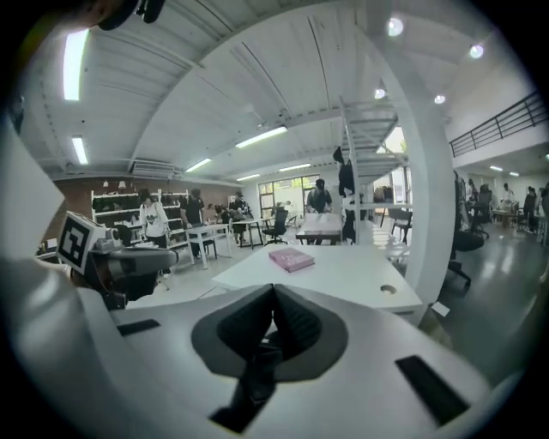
Input: Estimate the distance from the camera to the point at <254, 103>.
Output: Close to 1.75 m.
Input: At what distance from the camera does the point at <325, 123> appear?
Output: 2.40 m from the camera.
Input: I need to know: is the point at <363, 169> over 2.3 m from the camera? Reply YES or NO.
Output: NO
Input: camera to the point at <283, 111> distance pls
Output: 2.03 m or so.
Input: I'm checking: the point at <258, 254> further than 0.5 m from the camera? Reply YES or NO.
Output: YES
Input: Camera distance of the point at <248, 244>?
Output: Around 3.86 m.
